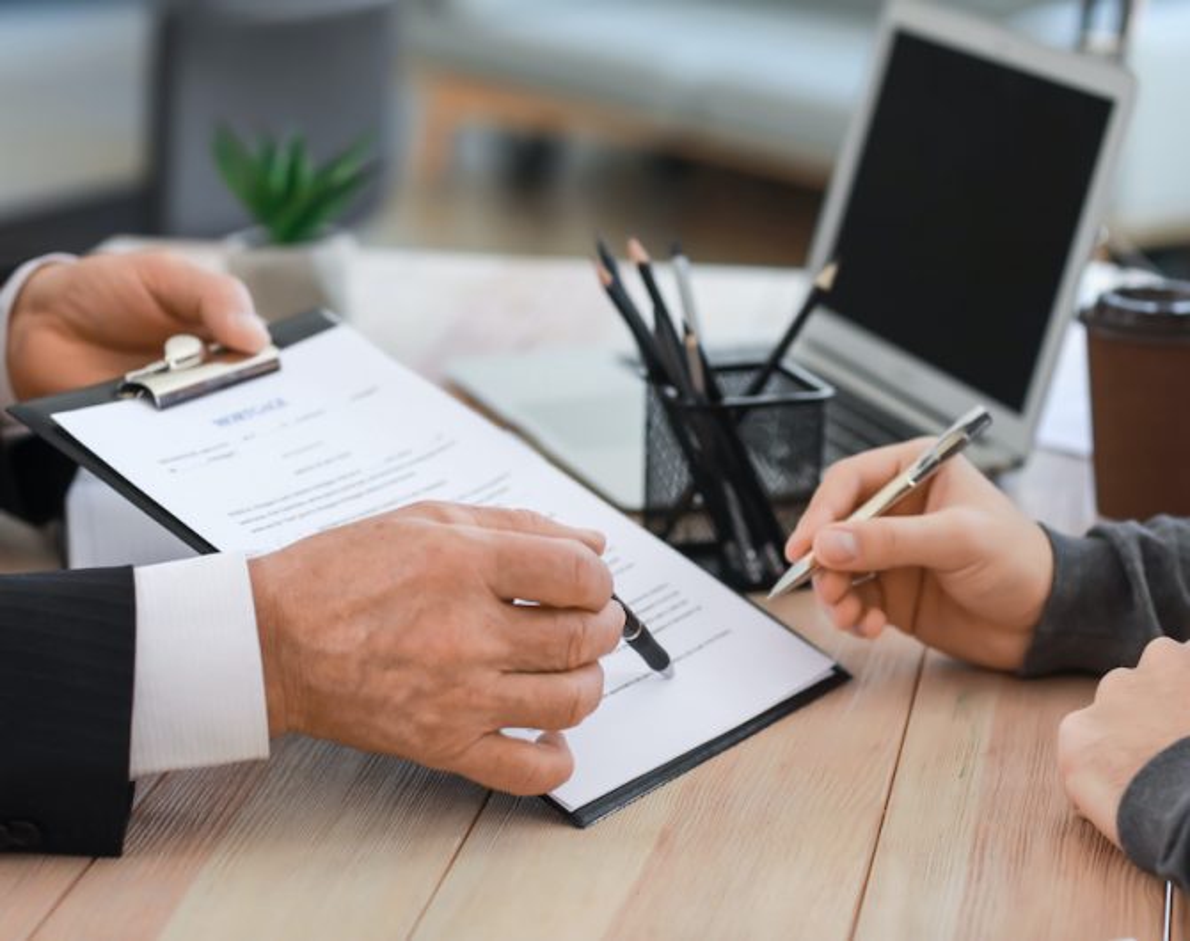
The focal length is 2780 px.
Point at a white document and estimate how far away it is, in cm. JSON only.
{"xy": [450, 455], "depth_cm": 133.1}
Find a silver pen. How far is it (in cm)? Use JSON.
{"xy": [897, 487], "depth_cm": 126.9}
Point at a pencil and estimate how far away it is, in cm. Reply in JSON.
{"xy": [718, 441], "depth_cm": 137.0}
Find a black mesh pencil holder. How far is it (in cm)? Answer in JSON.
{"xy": [766, 450], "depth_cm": 140.3}
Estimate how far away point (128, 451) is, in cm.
125.1
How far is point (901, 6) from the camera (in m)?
1.70
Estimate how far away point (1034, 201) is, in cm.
153.4
